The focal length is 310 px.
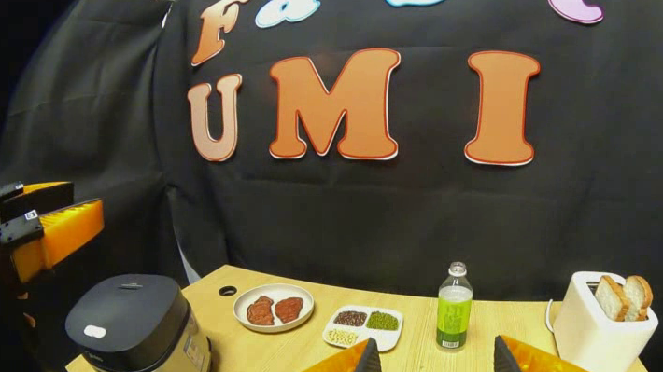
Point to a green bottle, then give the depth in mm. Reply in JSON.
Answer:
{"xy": [454, 320], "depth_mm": 435}

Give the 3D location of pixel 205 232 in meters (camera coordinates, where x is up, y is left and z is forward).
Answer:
(-0.181, 0.491, 1.060)

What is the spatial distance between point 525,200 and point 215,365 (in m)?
0.802

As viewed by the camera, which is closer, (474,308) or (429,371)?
(429,371)

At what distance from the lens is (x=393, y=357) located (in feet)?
1.531

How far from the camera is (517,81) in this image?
1.768 feet

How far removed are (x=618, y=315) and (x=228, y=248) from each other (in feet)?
3.602

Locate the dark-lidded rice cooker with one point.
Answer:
(133, 337)

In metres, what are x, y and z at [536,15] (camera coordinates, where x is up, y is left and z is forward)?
(0.494, -0.433, 0.483)

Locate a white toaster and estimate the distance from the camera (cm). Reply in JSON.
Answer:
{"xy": [602, 326], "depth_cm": 23.7}

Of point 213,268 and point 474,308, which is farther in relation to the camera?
point 213,268

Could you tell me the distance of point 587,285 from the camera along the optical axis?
348 millimetres

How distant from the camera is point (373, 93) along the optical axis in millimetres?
680

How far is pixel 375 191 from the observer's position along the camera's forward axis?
73.8cm

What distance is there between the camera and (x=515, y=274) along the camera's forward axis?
2.025 feet

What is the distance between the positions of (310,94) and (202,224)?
0.676 meters

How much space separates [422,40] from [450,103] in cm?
19.1

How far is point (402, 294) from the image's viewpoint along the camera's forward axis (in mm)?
766

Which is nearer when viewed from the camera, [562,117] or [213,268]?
[562,117]

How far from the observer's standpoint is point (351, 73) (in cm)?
68.9
